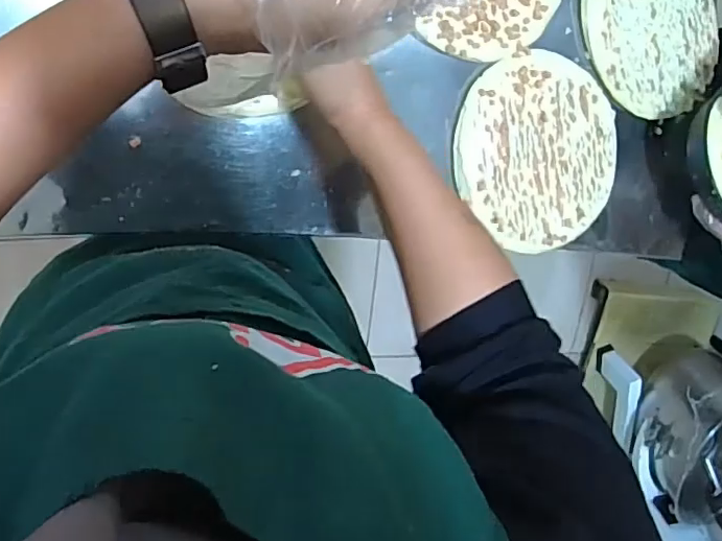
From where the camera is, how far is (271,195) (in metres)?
0.589

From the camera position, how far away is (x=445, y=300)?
40.7 centimetres

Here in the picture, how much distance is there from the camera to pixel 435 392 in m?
0.399

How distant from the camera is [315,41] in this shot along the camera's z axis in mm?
210

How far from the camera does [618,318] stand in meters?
1.650

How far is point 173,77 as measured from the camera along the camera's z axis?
21.3 cm

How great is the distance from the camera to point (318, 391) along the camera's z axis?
23.1cm

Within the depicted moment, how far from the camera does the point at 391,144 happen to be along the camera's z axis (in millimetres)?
410

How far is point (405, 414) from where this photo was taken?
272mm
